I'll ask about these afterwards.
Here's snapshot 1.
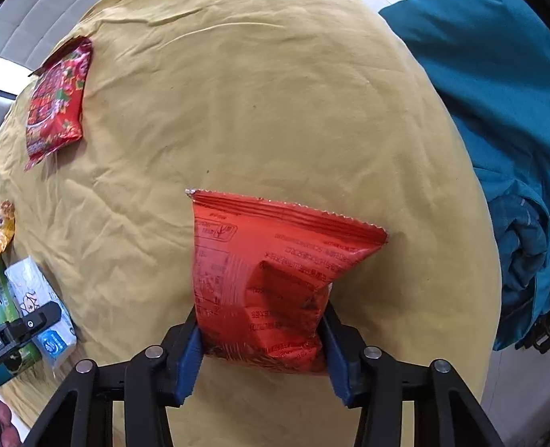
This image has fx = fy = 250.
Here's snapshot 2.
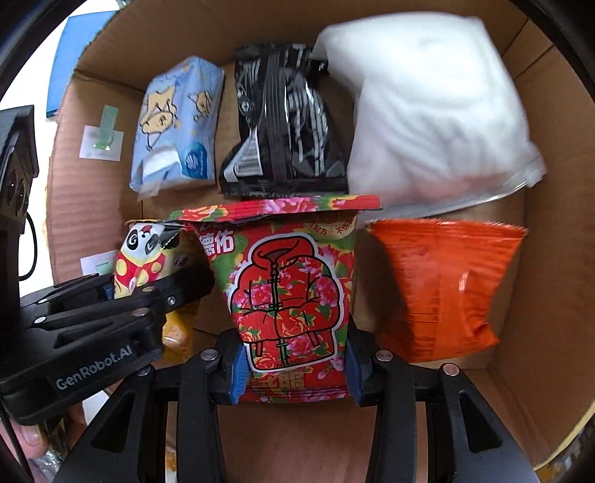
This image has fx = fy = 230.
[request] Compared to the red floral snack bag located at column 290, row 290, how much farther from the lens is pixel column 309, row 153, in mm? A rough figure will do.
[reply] 28 mm
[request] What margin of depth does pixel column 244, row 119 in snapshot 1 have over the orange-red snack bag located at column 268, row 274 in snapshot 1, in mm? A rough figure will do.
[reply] 30 mm
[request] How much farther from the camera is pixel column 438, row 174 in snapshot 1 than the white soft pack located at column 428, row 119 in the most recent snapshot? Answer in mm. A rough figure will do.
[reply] 28 mm
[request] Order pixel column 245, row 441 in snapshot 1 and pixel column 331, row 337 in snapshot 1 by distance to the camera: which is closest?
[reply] pixel column 331, row 337 in snapshot 1
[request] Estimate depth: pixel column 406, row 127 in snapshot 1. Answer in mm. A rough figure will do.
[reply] 97 mm
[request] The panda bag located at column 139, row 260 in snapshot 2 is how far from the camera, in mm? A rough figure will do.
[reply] 108 mm
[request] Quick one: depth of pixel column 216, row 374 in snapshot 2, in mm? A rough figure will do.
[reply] 69 mm
